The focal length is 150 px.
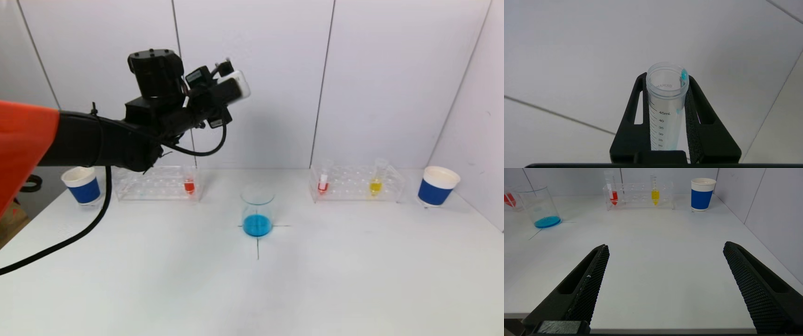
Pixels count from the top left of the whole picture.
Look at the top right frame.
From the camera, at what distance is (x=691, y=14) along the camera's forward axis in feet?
1.048

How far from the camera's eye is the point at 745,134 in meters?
0.375

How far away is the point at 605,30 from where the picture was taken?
302 mm

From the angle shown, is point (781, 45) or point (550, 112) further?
point (781, 45)

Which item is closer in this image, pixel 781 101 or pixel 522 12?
pixel 522 12

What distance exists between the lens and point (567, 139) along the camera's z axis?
32.1cm

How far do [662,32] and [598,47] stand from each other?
134mm

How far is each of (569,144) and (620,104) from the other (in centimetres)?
14.1

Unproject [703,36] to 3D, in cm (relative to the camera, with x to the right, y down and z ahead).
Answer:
(11.2, -10.0, 32.8)

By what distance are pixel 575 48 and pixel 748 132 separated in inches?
17.70

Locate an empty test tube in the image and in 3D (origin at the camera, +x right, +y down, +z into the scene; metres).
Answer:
(666, 103), at (0.011, 0.015, 0.110)

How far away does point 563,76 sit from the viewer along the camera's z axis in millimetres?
306

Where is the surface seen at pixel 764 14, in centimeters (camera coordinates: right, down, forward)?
(25.7, -15.6, 34.1)

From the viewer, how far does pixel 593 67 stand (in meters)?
0.310

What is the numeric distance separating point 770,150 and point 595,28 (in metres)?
0.472

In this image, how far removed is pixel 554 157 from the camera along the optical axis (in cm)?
32.5

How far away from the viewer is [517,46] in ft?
0.952

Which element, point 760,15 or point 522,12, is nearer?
point 522,12
